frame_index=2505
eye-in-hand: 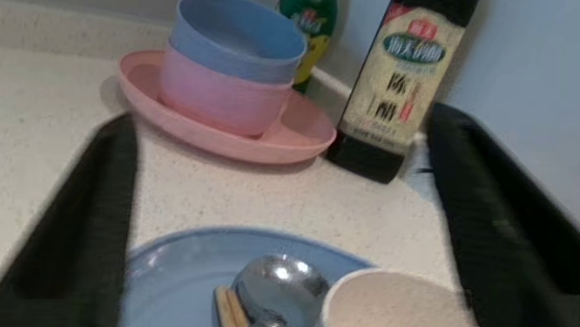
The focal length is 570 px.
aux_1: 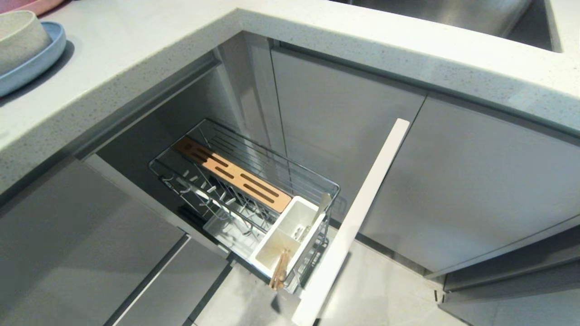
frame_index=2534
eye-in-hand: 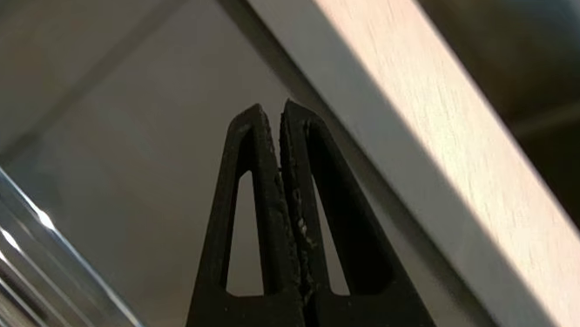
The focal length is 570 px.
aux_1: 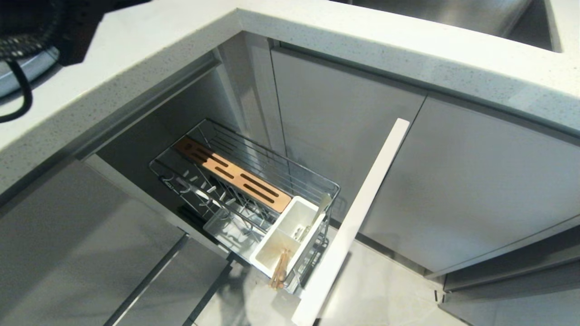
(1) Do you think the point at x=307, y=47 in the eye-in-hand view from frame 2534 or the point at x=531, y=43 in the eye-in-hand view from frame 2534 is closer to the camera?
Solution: The point at x=307, y=47 in the eye-in-hand view from frame 2534.
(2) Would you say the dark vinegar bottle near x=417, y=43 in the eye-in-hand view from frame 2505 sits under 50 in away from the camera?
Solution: Yep.
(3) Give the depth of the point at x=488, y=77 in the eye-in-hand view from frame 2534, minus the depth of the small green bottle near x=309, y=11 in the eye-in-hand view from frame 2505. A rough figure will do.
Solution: 11 in.
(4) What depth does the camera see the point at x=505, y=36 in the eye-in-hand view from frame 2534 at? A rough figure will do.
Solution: 33 in.
